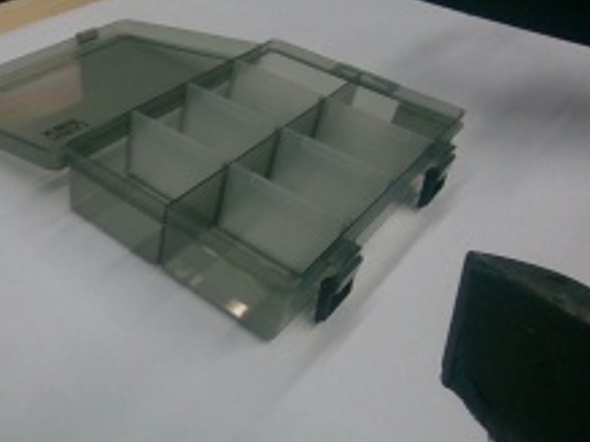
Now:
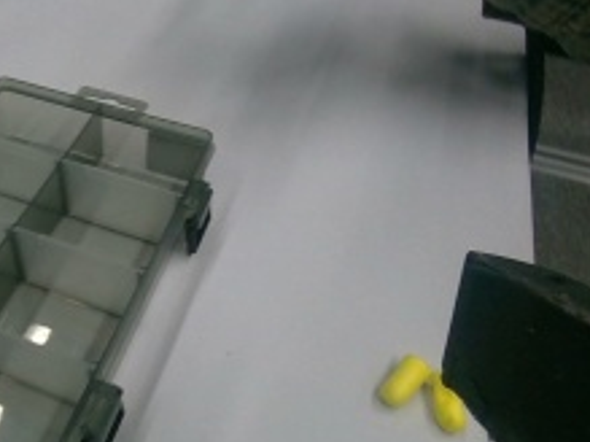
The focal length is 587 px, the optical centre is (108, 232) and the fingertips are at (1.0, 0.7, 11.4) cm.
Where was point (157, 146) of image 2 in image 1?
[404, 118]
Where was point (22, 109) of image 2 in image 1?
[285, 66]
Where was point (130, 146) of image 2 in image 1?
[376, 116]
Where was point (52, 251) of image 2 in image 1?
[311, 152]
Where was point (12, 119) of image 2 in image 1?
[271, 76]
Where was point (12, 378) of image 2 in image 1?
[248, 246]
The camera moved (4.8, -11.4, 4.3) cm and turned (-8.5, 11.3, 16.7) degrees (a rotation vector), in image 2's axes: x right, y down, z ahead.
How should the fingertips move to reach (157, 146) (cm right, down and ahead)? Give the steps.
In image 1: (404, 118)
Lens distortion: small
Without the rotation = (404, 118) rotated by (8.5, -11.3, -16.7) degrees = (227, -27)
Parallax in y = -27 - 146 = -173 px
Pixels from centre = -27 - 232 = -259 px
Depth = (focal length * move down - pixels from centre * move ahead) / parallax = (587 * (-11.4) - (-259) * 4.3) / (-173) = (-6691.8 - (-1113.7)) / (-173) = -5578.1 / (-173) = 32.2 cm
Right of the camera = (x - centre x) * depth / focal length = (157 - 108) * 32.2 / 587 = 2.7 cm
Down from the camera = (y - centre y) * depth / focal length = (146 - 232) * 32.2 / 587 = -4.7 cm
Offset = (right, down, depth) - fingertips = (2.7, -4.7, 32.2) - (1.0, 0.7, 11.4) = (1.7, -5.4, 20.8) cm
Between the fingers? no
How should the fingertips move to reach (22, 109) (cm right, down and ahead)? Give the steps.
In image 1: (285, 66)
Lens distortion: small
Without the rotation = (285, 66) rotated by (8.5, -11.3, -16.7) degrees = (104, -54)
Parallax in y = -54 - 109 = -163 px
Pixels from centre = -54 - 232 = -286 px
Depth = (focal length * move down - pixels from centre * move ahead) / parallax = (587 * (-11.4) - (-286) * 4.3) / (-163) = (-6691.8 - (-1229.8)) / (-163) = -5462 / (-163) = 33.5 cm
Right of the camera = (x - centre x) * depth / focal length = (22 - 108) * 33.5 / 587 = -4.9 cm
Down from the camera = (y - centre y) * depth / focal length = (109 - 232) * 33.5 / 587 = -7.0 cm
Offset = (right, down, depth) - fingertips = (-4.9, -7.0, 33.5) - (1.0, 0.7, 11.4) = (-5.9, -7.7, 22.1) cm
Between the fingers? no
